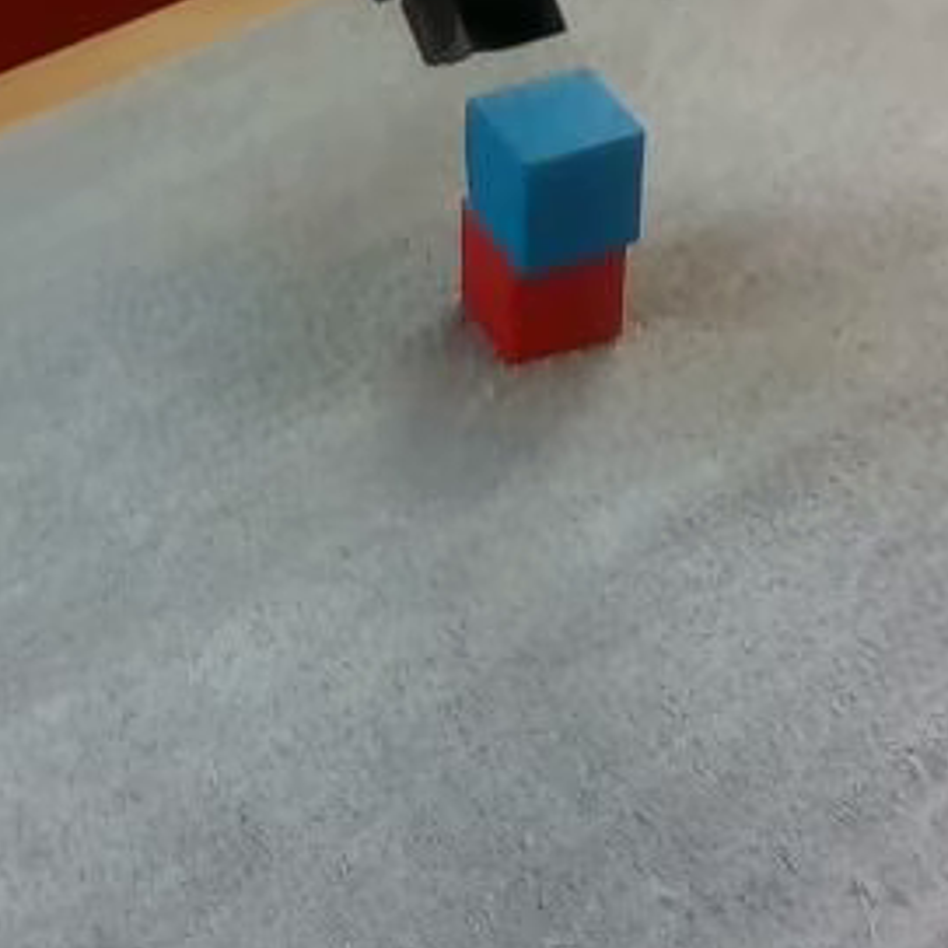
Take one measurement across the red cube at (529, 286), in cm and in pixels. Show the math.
Physical size: about 4.9 cm
Edge pixels: (463, 286), (620, 286)
Size in pixels = 620 - 463 = 157 px
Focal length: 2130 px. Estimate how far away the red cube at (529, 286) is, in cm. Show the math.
Depth = focal length * physical size / size in pixels = 2130 * 4.9 / 157 = 66.5 cm
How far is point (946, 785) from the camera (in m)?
0.53
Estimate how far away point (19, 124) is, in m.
0.77
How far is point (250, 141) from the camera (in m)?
0.76
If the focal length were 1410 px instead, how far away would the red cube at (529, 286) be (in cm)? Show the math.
Depth = focal length * physical size / size in pixels = 1410 * 4.9 / 157 = 44.0 cm
